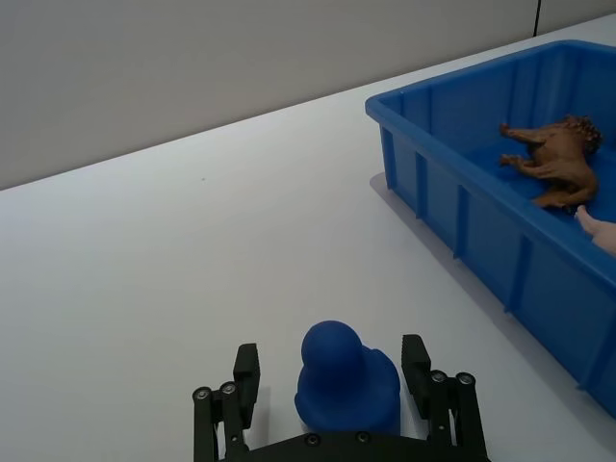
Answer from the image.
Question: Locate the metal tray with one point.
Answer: Metal tray not found.

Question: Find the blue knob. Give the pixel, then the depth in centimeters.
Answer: (346, 378), 13.9 cm

